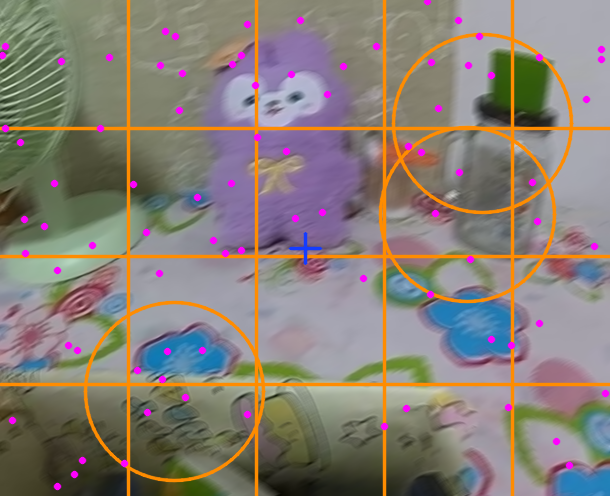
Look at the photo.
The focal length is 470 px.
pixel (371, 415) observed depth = 0.158 metres
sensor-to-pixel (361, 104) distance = 0.498 metres
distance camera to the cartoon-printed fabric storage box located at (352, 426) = 0.161 metres
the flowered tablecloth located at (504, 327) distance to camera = 0.331 metres
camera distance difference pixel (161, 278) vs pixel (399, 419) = 0.240 metres
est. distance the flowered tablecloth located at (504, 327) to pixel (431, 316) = 0.058 metres
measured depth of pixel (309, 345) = 0.321 metres
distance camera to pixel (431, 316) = 0.343 metres
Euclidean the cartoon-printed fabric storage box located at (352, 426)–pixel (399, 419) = 0.018 metres
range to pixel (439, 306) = 0.353 metres
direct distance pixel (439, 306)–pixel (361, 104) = 0.252 metres
